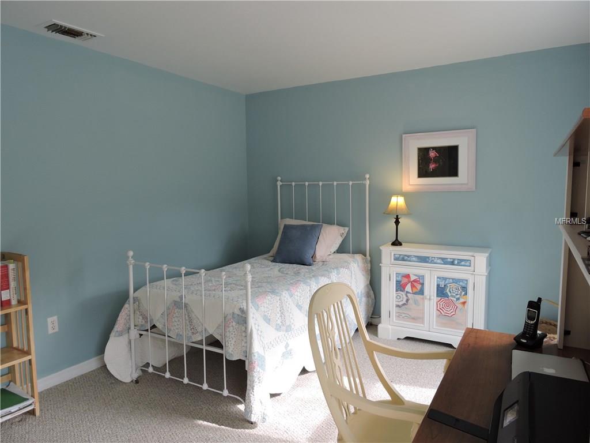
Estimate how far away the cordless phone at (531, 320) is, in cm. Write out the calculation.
Opposite edges: (540, 297), (521, 347)
True size across the view ≈ 22.3 cm
Apparent size = √((540 − 521)² + (347 − 297)²) = 53 px
Focal length ≈ 410 px
Depth = focal length × true size / apparent size = 410 × 22.3 / 53 = 172.5 cm
